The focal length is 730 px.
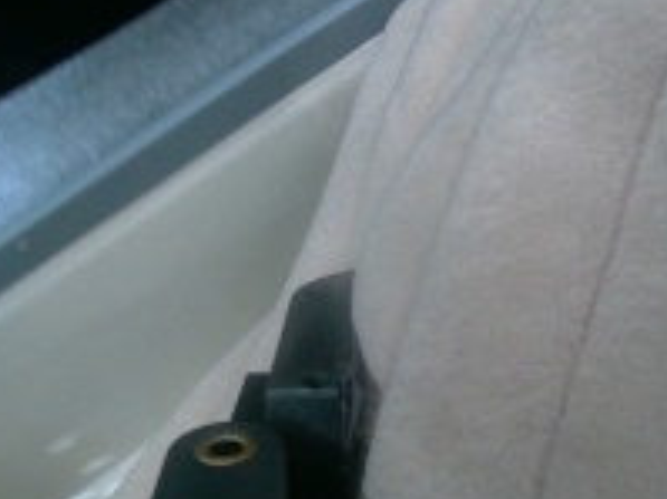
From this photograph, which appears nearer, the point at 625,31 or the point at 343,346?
the point at 625,31

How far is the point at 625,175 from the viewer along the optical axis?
2.60 inches

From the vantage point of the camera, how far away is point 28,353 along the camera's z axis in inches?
6.76

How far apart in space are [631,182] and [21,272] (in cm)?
13.6

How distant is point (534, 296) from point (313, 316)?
0.037 meters

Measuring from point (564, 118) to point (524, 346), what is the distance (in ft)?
0.072

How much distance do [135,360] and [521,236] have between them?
5.54 inches

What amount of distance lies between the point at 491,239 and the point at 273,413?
3.1 centimetres

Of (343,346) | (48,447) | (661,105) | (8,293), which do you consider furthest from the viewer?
(48,447)

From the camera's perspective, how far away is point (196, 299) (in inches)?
7.37

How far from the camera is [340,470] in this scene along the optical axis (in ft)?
0.261

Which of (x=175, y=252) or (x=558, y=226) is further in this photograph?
(x=175, y=252)

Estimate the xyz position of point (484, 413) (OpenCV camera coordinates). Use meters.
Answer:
(0.015, 0.016, 0.069)

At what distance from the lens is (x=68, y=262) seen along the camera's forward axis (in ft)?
0.541

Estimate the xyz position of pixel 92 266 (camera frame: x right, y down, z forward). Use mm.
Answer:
(-54, 4, 168)

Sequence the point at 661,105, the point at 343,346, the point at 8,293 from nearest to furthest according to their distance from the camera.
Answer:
the point at 661,105 → the point at 343,346 → the point at 8,293

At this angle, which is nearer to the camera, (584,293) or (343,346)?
(584,293)

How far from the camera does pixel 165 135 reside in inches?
6.39

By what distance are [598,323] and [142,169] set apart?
12.1cm

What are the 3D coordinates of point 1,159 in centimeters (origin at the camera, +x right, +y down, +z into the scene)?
(-50.0, -13.5, 113.6)

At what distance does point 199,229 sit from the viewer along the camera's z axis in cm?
17.6

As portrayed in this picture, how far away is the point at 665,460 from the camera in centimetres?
6.4

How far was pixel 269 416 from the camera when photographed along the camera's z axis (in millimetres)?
81
